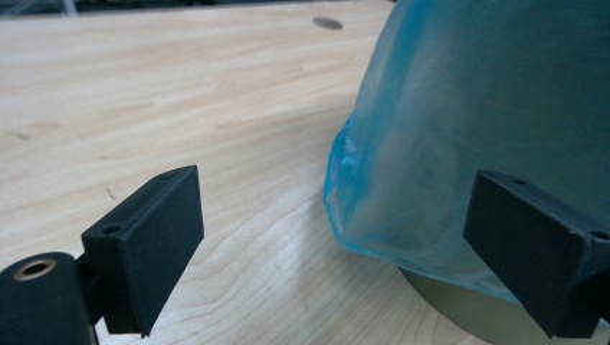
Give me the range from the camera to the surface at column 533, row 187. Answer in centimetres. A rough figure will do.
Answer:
8 centimetres
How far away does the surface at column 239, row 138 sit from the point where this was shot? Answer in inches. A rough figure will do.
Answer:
10 inches
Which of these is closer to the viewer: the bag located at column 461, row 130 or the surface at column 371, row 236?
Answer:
the bag located at column 461, row 130
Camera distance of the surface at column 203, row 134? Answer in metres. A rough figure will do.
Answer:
0.26 metres
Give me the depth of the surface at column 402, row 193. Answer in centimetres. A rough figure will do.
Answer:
15 centimetres
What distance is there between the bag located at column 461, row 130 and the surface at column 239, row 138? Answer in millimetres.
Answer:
186 millimetres
